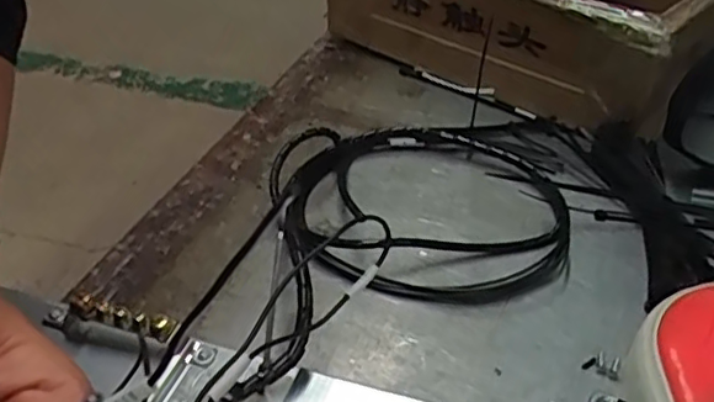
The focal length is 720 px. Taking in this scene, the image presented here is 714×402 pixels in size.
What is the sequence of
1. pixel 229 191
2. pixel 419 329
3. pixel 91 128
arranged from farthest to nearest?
pixel 91 128
pixel 229 191
pixel 419 329

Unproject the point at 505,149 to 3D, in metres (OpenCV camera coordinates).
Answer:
(0.112, -0.039, 0.543)

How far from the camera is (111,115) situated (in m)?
1.79

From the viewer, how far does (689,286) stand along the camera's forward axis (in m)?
0.39

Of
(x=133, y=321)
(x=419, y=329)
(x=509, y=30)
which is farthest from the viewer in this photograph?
(x=509, y=30)

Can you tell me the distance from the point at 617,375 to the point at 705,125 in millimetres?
311

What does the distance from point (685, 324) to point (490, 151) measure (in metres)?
0.21

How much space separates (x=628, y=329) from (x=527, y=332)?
58 mm

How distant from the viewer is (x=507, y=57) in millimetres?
589

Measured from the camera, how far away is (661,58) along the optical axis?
52.2 cm

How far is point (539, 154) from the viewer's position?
552mm

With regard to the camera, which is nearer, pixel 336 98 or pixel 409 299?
pixel 409 299

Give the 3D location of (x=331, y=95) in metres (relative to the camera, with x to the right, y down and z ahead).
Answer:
(-0.022, -0.092, 0.627)

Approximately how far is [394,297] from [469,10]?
274 mm

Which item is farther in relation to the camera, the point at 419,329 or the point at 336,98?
the point at 336,98

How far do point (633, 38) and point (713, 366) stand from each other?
0.26m

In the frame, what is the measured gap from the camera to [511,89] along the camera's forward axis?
0.59 metres

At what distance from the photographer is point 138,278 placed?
447mm

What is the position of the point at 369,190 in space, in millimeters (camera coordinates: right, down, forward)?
(9, -8, 528)

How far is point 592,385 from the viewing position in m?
0.38

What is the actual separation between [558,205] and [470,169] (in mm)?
76

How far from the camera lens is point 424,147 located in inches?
21.69

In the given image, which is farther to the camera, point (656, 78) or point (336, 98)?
point (336, 98)
